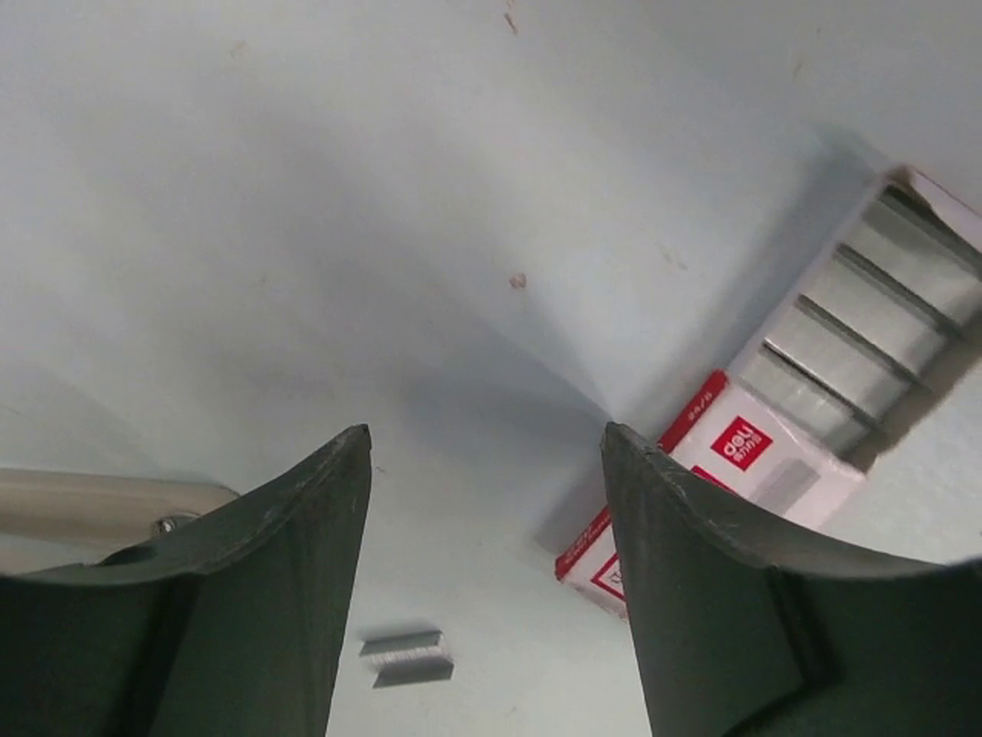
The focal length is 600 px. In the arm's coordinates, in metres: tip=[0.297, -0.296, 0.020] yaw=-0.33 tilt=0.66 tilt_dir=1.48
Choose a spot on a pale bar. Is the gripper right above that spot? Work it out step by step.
Pale bar: pixel (77, 498)
Where the gripper would land: (495, 433)
Offset right in the picture ≈ -0.130 m
Offset up in the picture ≈ -0.028 m
Picture right, in the arm's axes = (cos(yaw), sin(yaw)) = (cos(-0.33), sin(-0.33)) = (0.946, -0.324)
Picture up, in the arm's axes = (-sin(yaw), cos(yaw)) = (0.324, 0.946)
Move = offset right × picture right + offset up × picture up = -0.130 × (0.946, -0.324) + (-0.028) × (0.324, 0.946) = (-0.132, 0.016) m
Target = tip + move = (0.297, -0.296) + (-0.132, 0.016) = (0.165, -0.280) m
Distance to move = √((-0.132)² + 0.016²) = 0.133 m
Lined up (within 0.02 m)? 0.133 ≥ 0.02, so no
